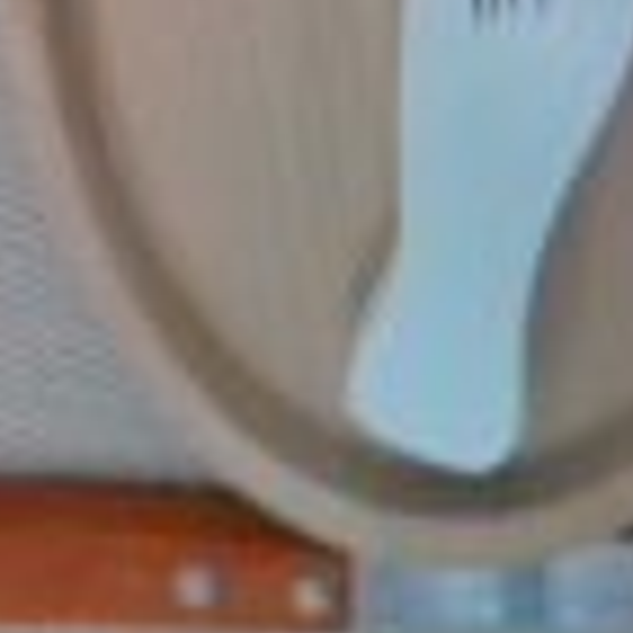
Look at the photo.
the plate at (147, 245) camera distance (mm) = 162
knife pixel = (102, 557)
